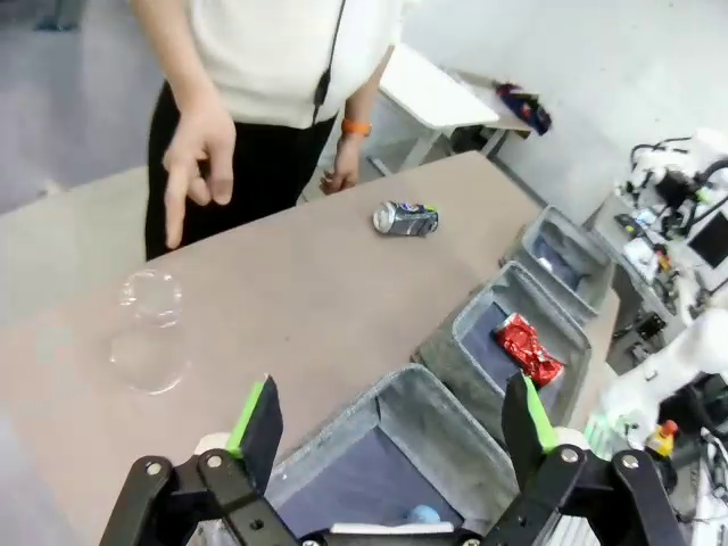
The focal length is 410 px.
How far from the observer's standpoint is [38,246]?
1241mm

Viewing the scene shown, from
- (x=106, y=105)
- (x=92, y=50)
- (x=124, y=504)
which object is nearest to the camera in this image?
(x=124, y=504)

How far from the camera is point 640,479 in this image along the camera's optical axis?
0.251 feet

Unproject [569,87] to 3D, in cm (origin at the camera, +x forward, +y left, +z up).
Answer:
(287.9, -166.3, 159.8)

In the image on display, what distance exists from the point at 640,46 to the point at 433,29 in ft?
5.576

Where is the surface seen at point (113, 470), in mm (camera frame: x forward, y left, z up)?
(299, 236, -176)

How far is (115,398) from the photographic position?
340 mm

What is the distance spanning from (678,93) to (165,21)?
344.7 centimetres

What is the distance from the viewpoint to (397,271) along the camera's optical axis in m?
0.645

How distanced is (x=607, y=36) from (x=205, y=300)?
354.0 cm

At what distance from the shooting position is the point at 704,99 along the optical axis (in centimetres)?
216.2

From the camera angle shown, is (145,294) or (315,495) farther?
(315,495)

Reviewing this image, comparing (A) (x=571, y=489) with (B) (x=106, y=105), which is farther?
(B) (x=106, y=105)

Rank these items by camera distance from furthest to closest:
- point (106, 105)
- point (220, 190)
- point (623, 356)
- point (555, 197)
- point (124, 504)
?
point (555, 197) > point (623, 356) > point (106, 105) > point (220, 190) > point (124, 504)

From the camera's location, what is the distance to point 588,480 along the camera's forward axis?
0.281 ft

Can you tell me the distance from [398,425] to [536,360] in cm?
28.1

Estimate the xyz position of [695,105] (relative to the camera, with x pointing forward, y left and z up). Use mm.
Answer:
(2229, -2510, 1339)

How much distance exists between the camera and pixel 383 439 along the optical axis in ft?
1.460

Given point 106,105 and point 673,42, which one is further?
point 673,42

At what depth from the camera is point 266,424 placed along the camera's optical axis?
0.119m

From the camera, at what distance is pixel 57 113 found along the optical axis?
1.426m

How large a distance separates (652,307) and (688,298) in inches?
17.03

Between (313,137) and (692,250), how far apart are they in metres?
2.644
